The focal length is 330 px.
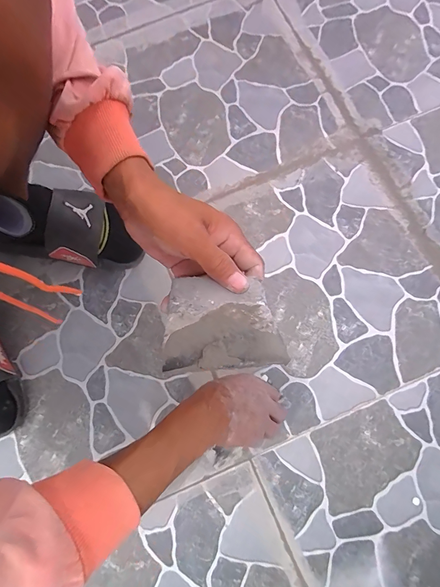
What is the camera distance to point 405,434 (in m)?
0.440

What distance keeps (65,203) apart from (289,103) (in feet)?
1.361

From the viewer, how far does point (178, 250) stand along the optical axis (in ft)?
0.866

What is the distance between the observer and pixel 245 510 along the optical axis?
416 mm

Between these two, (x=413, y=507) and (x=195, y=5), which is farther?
(x=195, y=5)

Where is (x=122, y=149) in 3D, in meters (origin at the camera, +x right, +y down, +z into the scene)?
(-0.081, -0.118, 0.287)

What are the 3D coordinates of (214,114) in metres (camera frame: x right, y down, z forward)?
(-0.010, -0.307, 0.606)

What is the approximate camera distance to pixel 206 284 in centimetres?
28.3

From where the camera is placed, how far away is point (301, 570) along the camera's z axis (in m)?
0.390

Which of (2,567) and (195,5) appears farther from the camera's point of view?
(195,5)

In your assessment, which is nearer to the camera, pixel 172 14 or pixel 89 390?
pixel 89 390

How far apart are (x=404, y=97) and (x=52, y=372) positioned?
0.745m

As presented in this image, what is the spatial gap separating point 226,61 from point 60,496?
70.7 cm

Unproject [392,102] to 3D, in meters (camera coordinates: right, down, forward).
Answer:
(0.297, -0.325, 0.600)

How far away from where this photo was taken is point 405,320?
489 mm

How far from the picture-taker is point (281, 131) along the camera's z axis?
1.934 ft

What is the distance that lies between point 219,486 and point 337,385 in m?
0.220

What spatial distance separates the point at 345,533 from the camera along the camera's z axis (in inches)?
15.82

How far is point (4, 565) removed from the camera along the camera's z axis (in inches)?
7.18

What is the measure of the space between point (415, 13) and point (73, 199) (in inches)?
27.29

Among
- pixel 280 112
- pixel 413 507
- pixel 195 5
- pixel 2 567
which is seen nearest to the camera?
pixel 2 567

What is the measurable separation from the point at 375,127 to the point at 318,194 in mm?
159

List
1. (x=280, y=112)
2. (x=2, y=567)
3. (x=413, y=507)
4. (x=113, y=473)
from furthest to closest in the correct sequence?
(x=280, y=112), (x=413, y=507), (x=113, y=473), (x=2, y=567)
